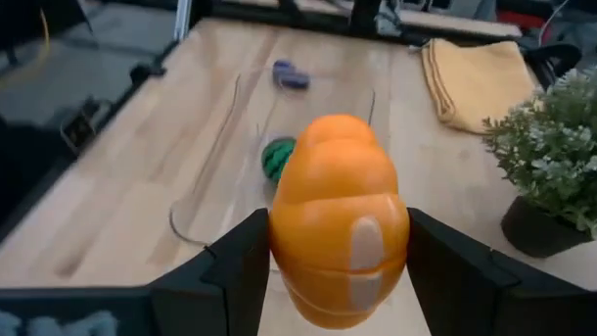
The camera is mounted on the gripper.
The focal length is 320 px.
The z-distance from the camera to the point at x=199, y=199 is 15.4 in.
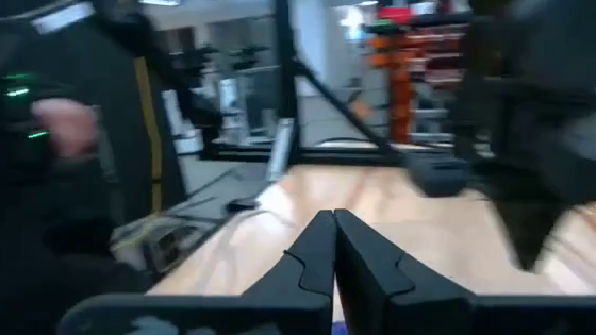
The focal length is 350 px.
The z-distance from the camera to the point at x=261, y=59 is 146.7 in.
